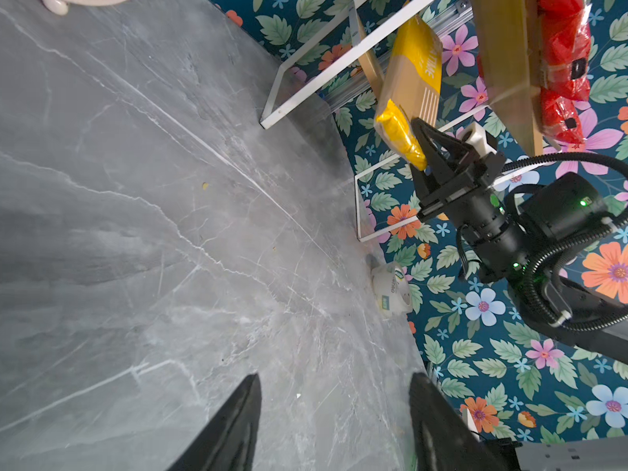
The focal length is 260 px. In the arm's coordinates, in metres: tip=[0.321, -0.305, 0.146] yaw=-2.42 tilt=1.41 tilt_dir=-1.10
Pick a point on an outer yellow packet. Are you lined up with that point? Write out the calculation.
Outer yellow packet: at (409, 99)
Spot straight below the gripper: (136, 441)
Offset right in the picture: about 0.047 m
Offset up in the picture: about 0.297 m
Picture right, in the arm's axes = (cos(yaw), sin(yaw)) = (cos(-2.42), sin(-2.42)) = (-0.751, -0.661)
Picture up, in the arm's axes = (-sin(yaw), cos(yaw)) = (0.661, -0.751)
Move = offset right * picture right + offset up * picture up = 0.047 * (-0.751, -0.661) + 0.297 * (0.661, -0.751) = (0.161, -0.254) m
Target = tip + move = (0.321, -0.305) + (0.161, -0.254) = (0.482, -0.559) m
Length of the move = sqrt(0.161^2 + (-0.254)^2) = 0.301 m
Lined up (within 0.02 m)? 0.301 >= 0.02, so no
